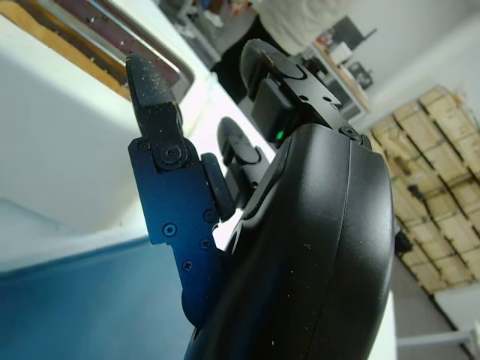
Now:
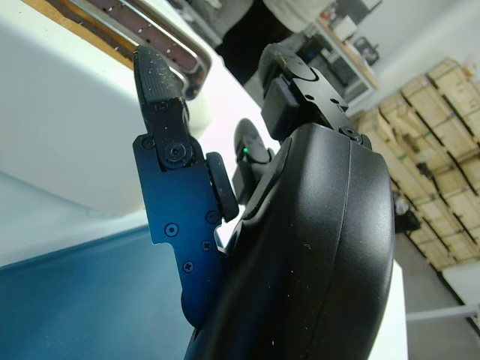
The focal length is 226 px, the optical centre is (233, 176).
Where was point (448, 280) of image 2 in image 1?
[440, 304]
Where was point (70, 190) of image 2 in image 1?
[38, 202]
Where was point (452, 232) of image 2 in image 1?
[444, 255]
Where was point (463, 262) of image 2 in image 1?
[455, 285]
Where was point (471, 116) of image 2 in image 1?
[461, 142]
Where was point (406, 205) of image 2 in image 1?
[398, 227]
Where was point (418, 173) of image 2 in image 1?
[410, 195]
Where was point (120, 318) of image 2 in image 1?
[81, 345]
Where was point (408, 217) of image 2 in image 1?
[400, 239]
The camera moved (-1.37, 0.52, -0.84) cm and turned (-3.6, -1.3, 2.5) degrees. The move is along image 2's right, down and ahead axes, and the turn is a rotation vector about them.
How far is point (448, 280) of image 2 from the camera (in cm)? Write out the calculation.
In image 1: (440, 304)
Lens distortion: too large to triangulate
Depth by eye ≈ 273.9 cm
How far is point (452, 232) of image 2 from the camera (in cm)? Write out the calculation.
In image 1: (444, 255)
Lens distortion: small
Without the rotation = (444, 255) rotated by (3.6, 1.3, -2.5) degrees = (453, 232)
Parallax in x = 453 - 452 = 1 px, too small to triangulate
Depth by eye ≈ 264.2 cm
